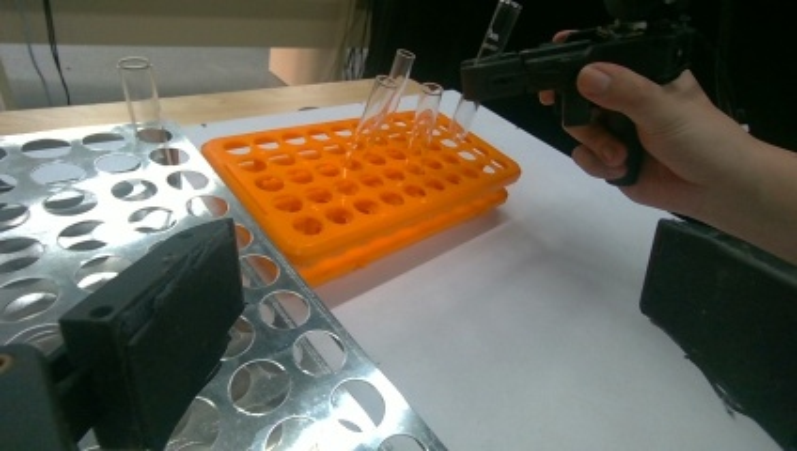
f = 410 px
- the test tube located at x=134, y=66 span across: 16 mm
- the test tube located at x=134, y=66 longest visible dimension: 43 mm
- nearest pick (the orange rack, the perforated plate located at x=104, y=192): the perforated plate
